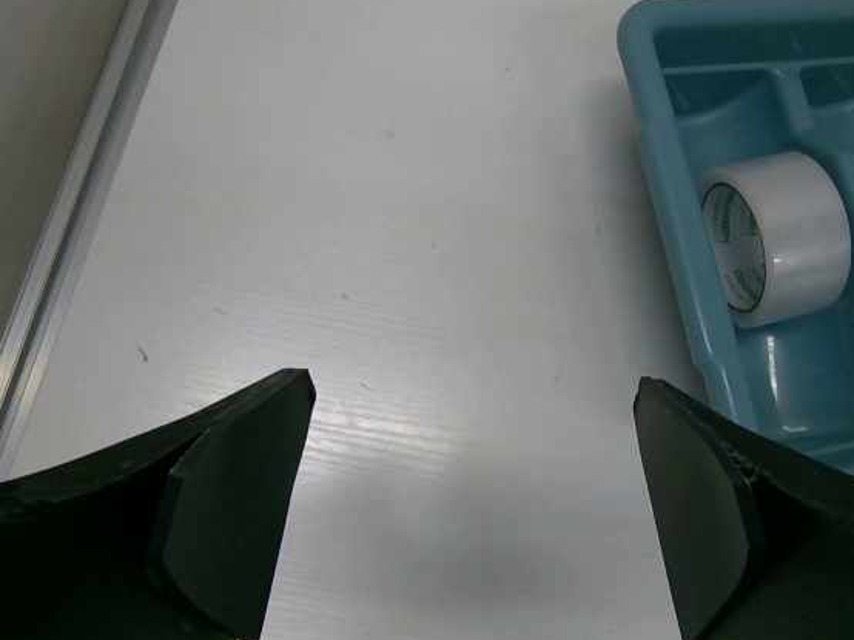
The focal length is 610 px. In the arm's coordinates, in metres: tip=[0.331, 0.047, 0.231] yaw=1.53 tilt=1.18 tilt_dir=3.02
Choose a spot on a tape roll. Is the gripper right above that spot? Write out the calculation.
Tape roll: at (773, 210)
Where the gripper would land: (417, 452)
Offset right in the image ≈ 0.179 m
Offset up in the image ≈ 0.122 m
Image right, in the arm's axes = (cos(yaw), sin(yaw)) = (cos(1.53), sin(1.53)) = (0.041, 0.999)
Image up, in the arm's axes = (-sin(yaw), cos(yaw)) = (-0.999, 0.041)
Move = offset right × image right + offset up × image up = 0.179 × (0.041, 0.999) + 0.122 × (-0.999, 0.041) = (-0.115, 0.184) m
New position = tip + move = (0.331, 0.047) + (-0.115, 0.184) = (0.216, 0.231) m
Distance to move = √((-0.115)² + 0.184²) = 0.217 m
Lined up (within 0.02 m)? 0.217 ≥ 0.02, so no
